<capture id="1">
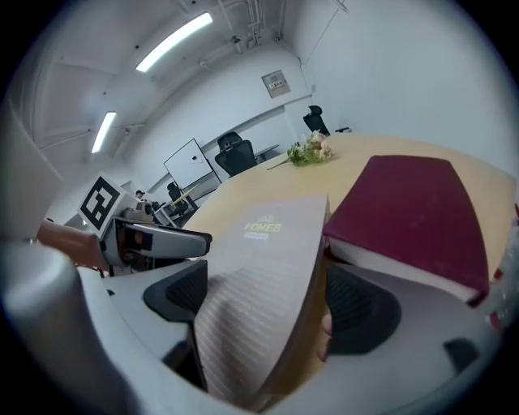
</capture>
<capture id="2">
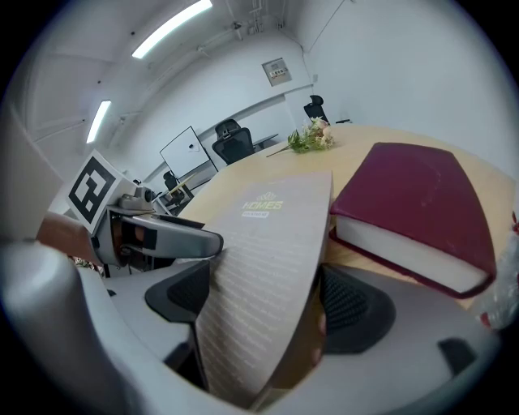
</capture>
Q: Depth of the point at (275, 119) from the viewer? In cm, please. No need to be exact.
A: Close to 231 cm.
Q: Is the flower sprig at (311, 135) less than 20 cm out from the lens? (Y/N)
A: N
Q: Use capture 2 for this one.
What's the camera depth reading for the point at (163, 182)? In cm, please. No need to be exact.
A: About 315 cm from the camera.
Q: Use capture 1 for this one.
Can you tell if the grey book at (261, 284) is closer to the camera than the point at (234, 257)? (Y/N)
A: Y
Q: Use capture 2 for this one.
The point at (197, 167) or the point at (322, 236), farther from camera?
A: The point at (197, 167) is farther.
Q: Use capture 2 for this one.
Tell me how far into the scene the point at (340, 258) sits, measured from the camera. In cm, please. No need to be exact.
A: 11 cm from the camera.
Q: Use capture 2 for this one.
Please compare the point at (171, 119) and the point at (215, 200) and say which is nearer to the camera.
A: the point at (215, 200)
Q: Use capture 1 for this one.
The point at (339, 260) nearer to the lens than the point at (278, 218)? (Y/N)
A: Y
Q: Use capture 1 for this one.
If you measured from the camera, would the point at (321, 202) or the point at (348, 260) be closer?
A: Going with the point at (348, 260).
